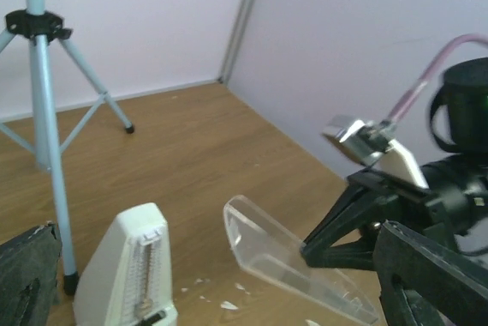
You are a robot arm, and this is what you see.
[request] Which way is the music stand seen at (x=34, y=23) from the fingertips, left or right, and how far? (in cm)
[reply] 20.2 cm left
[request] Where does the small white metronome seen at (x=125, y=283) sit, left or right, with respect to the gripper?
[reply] left
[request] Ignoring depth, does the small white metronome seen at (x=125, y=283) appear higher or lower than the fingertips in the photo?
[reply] lower
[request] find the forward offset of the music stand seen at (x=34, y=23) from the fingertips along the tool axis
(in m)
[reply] 0.316 m
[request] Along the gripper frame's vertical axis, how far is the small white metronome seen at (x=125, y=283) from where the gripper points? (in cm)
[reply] 18.6 cm down
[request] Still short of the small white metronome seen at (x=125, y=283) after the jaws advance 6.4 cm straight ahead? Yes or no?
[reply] yes
